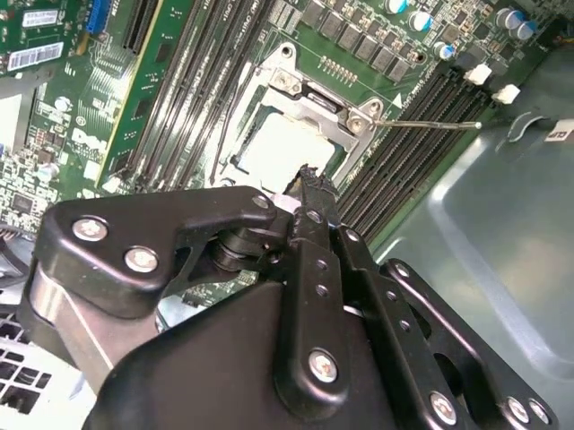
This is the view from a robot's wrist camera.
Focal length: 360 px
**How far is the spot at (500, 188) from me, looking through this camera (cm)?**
About 18.1 cm.

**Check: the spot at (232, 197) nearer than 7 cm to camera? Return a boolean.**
False

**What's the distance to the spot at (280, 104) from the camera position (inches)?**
About 7.4 in.

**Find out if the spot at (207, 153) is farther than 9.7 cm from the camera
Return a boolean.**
True

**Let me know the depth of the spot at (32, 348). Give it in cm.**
About 24.9 cm.

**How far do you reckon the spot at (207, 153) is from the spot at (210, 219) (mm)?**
About 122 mm.

